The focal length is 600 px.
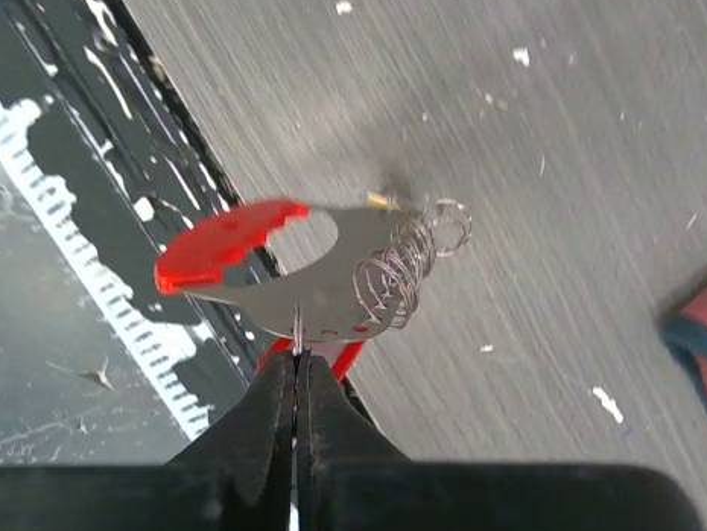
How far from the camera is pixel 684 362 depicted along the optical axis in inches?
15.49

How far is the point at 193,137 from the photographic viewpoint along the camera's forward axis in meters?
0.383

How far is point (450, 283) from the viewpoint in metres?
0.398

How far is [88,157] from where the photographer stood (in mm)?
390

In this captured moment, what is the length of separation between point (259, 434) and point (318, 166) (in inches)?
12.07

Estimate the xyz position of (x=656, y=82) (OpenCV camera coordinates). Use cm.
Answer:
(17.0, -10.3, 35.3)

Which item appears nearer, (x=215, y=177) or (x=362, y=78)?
(x=362, y=78)

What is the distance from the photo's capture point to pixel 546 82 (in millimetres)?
358

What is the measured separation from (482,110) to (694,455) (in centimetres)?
27.8

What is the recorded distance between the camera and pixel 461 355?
0.412 metres

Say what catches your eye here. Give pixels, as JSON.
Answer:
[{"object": "coiled chain", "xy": [408, 268]}]

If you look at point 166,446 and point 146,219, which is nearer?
point 146,219

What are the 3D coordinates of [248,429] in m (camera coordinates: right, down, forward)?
(-0.016, 0.025, 0.089)

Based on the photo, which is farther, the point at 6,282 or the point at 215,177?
the point at 6,282

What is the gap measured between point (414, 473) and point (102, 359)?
449mm

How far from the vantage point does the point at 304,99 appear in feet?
1.215

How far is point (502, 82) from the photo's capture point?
1.179 feet

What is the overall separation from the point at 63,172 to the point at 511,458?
1.225 feet
